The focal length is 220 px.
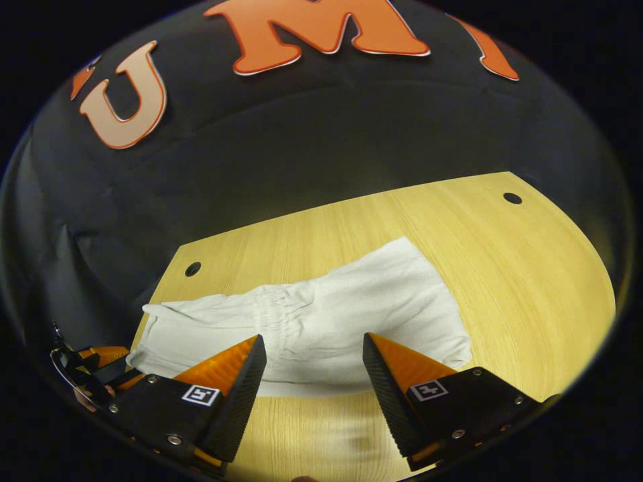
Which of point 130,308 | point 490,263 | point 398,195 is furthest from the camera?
point 130,308

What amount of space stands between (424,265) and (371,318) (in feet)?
0.377

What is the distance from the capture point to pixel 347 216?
527mm

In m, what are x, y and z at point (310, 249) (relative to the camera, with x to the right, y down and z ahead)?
(-0.024, 0.021, 0.478)

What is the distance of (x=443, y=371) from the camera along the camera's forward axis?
7.6 cm

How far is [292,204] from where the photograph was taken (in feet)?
1.773

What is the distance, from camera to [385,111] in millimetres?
337

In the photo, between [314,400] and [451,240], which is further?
[451,240]

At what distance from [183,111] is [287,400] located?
594 mm

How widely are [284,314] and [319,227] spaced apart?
276mm

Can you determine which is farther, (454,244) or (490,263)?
(454,244)

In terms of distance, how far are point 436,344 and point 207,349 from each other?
1.205 feet

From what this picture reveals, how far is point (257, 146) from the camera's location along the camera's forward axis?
381 mm

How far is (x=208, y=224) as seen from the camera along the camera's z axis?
0.546 meters

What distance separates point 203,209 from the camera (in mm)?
497

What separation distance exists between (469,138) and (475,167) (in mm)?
110

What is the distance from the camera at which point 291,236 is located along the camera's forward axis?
536 millimetres

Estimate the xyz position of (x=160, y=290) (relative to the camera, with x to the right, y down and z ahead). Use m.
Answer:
(-0.473, 0.165, 0.485)

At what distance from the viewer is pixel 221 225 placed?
56.5cm

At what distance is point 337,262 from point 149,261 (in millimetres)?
694

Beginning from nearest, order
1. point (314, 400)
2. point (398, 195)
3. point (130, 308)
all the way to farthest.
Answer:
point (314, 400) < point (398, 195) < point (130, 308)

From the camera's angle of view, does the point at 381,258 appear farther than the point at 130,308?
No

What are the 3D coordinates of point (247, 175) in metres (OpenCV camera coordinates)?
(-0.163, -0.169, 0.438)
